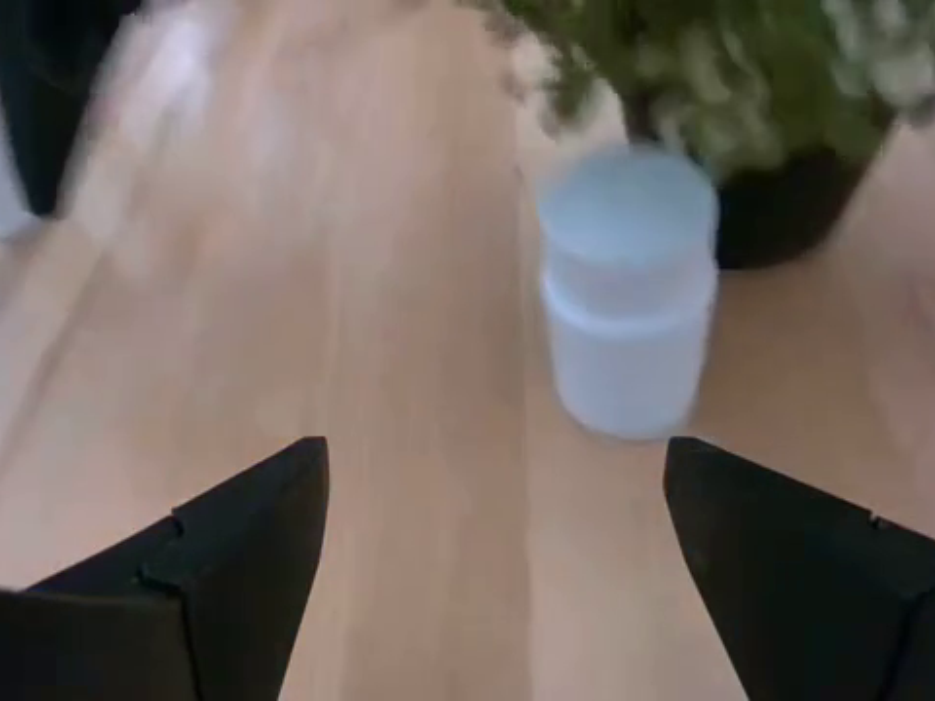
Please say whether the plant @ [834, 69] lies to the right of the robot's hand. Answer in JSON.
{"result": true}
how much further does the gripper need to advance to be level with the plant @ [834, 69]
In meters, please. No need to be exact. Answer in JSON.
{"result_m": 0.04}
